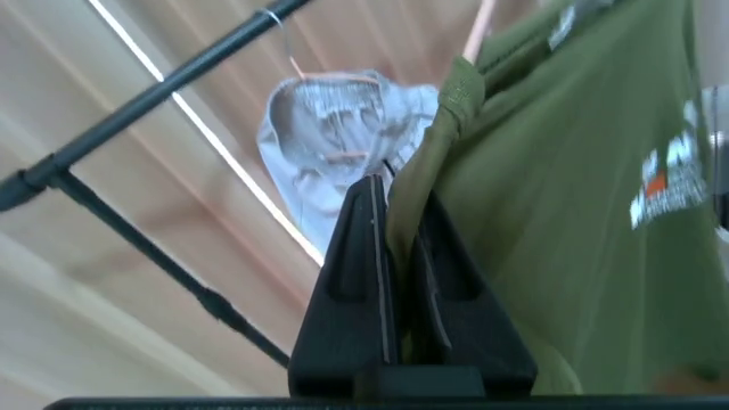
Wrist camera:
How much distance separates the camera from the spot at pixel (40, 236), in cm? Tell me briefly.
Somewhere near 61.7 cm.
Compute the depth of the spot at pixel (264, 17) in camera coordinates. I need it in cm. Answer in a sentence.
The spot at pixel (264, 17) sits about 42.8 cm away.
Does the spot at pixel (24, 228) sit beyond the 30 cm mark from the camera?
yes
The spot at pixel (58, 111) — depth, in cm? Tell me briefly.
Roughly 55.2 cm.
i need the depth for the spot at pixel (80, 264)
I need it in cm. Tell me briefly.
66.4 cm.
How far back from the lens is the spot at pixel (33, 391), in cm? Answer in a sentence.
I'd estimate 76.5 cm.
